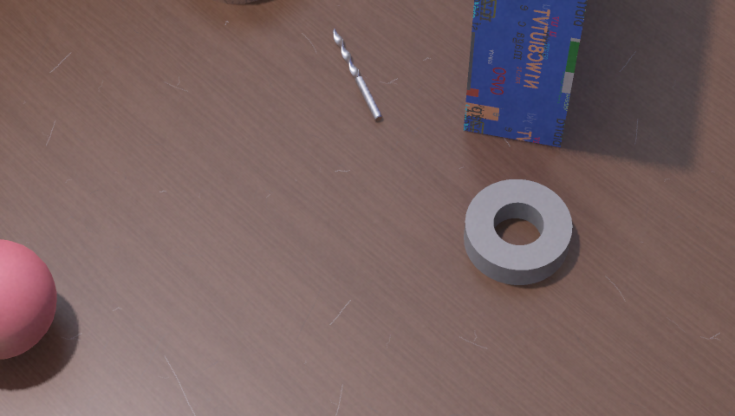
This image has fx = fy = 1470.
Of the spot at pixel [583, 46] and the spot at pixel [510, 26], the camera is closer to the spot at pixel [510, 26].
The camera is separated from the spot at pixel [31, 74] by 102cm.
The depth of the spot at pixel [522, 107] is 96cm.
The camera is separated from the spot at pixel [575, 27] by 88cm.
The camera is separated from the spot at pixel [346, 263] by 94cm.
In the real scene, the spot at pixel [346, 263] and the spot at pixel [510, 26] are separated by 18cm, point to point.
